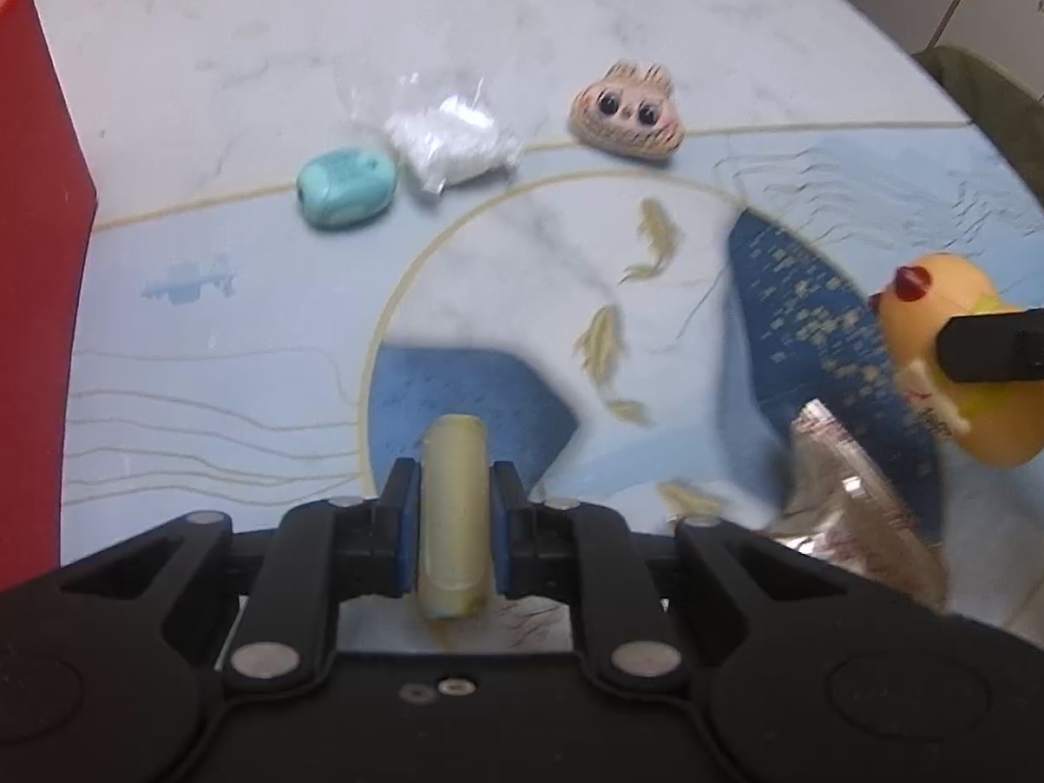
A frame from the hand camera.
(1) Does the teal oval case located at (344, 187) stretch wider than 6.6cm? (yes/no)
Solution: no
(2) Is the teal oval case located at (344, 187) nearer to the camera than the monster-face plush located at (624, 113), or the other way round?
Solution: teal oval case
